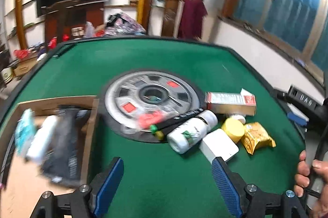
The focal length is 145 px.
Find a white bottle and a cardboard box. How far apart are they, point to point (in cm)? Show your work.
White bottle: at (187, 134), depth: about 19.5 cm
Cardboard box: at (51, 101), depth: about 19.1 cm
Offset in the image plane: about 23.7 cm
Depth offset = 19.5 - 19.1 = 0.4 cm
Straight-line distance = sqrt(offset in the image plane^2 + depth offset^2) = sqrt(23.7^2 + 0.4^2) = 23.7 cm
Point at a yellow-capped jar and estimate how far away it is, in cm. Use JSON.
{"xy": [233, 129], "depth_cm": 21.9}
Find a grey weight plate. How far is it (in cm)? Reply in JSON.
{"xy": [131, 94], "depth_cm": 28.6}
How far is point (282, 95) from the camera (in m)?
0.187
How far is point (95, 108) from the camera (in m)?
0.203
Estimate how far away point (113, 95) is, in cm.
27.7
